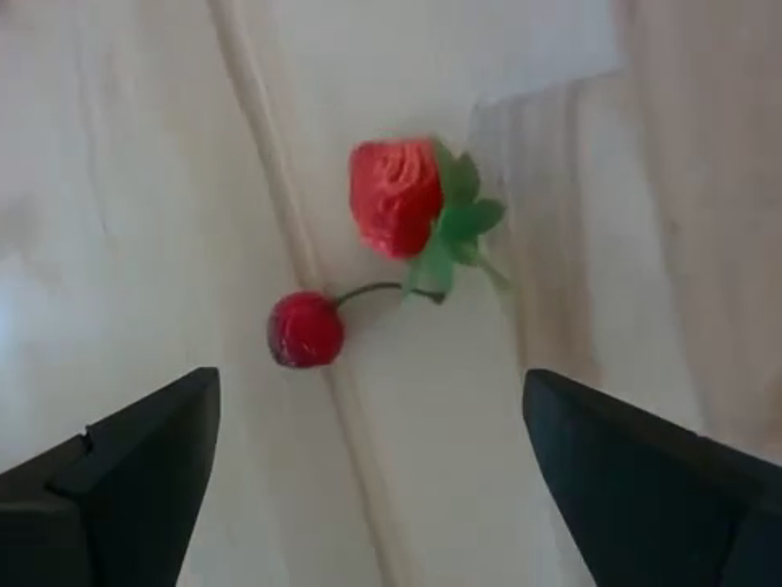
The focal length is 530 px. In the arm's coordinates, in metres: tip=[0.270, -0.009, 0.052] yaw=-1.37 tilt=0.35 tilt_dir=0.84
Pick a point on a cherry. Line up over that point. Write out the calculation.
Cherry: at (307, 331)
Spot straight below the gripper: (396, 351)
Offset right in the picture ≈ -0.023 m
Offset up in the picture ≈ 0.008 m
Picture right, in the arm's axes = (cos(yaw), sin(yaw)) = (cos(-1.37), sin(-1.37)) = (0.199, -0.980)
Picture up, in the arm's axes = (-sin(yaw), cos(yaw)) = (0.980, 0.199)
Move = offset right × picture right + offset up × picture up = -0.023 × (0.199, -0.980) + 0.008 × (0.980, 0.199) = (0.003, 0.024) m
New position = tip + move = (0.270, -0.009) + (0.003, 0.024) = (0.273, 0.015) m
Distance to move = √(0.003² + 0.024²) = 0.024 m
Already lined up (within 0.02 m)? 0.024 ≥ 0.02, so no
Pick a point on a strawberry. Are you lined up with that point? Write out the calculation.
Strawberry: at (406, 196)
Spot straight below the gripper: (396, 351)
Offset right in the picture ≈ 0.004 m
Offset up in the picture ≈ 0.042 m
Picture right, in the arm's axes = (cos(yaw), sin(yaw)) = (cos(-1.37), sin(-1.37)) = (0.199, -0.980)
Picture up, in the arm's axes = (-sin(yaw), cos(yaw)) = (0.980, 0.199)
Move = offset right × picture right + offset up × picture up = 0.004 × (0.199, -0.980) + 0.042 × (0.980, 0.199) = (0.042, 0.004) m
New position = tip + move = (0.270, -0.009) + (0.042, 0.004) = (0.312, -0.005) m
Distance to move = √(0.042² + 0.004²) = 0.042 m
Lined up (within 0.02 m)? 0.042 ≥ 0.02, so no
